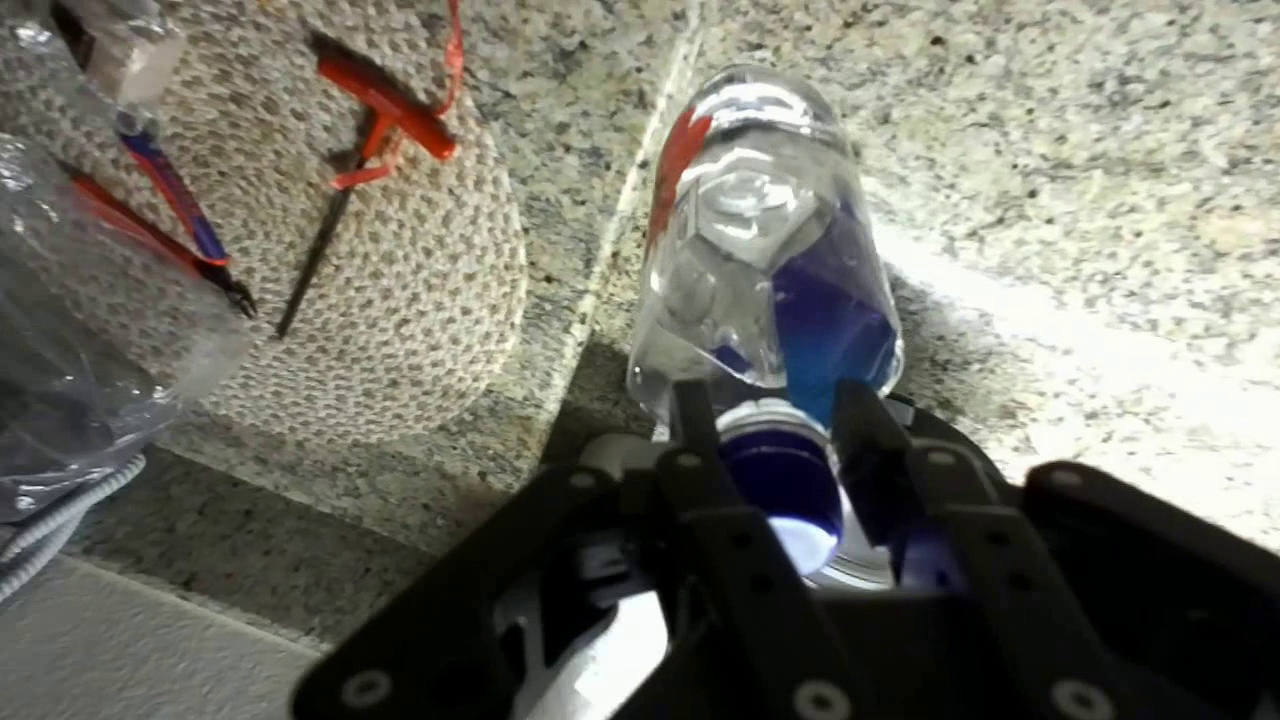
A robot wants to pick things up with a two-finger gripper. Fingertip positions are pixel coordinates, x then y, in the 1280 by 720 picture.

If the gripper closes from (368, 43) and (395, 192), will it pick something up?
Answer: Yes

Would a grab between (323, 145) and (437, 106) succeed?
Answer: No

